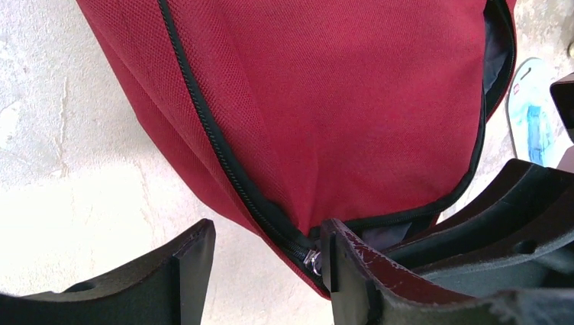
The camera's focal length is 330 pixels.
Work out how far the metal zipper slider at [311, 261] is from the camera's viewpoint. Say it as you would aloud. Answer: Seventeen centimetres
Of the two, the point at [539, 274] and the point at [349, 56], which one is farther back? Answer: The point at [349, 56]
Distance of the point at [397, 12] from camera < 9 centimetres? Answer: No
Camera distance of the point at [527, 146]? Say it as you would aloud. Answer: Forty-two centimetres
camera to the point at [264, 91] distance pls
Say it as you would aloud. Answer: Twenty centimetres
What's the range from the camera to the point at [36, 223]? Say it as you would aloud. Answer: Nineteen centimetres
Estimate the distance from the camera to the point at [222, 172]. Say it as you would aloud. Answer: Fifteen centimetres
